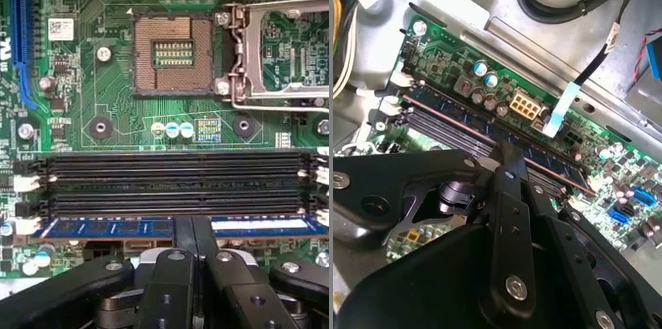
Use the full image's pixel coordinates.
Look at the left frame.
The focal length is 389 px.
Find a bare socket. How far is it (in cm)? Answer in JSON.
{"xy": [173, 53], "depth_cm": 20.2}
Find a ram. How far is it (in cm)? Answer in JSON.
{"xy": [153, 228], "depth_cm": 18.6}
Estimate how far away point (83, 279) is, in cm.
10.0
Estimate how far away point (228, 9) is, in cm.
20.0
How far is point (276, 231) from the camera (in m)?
0.17
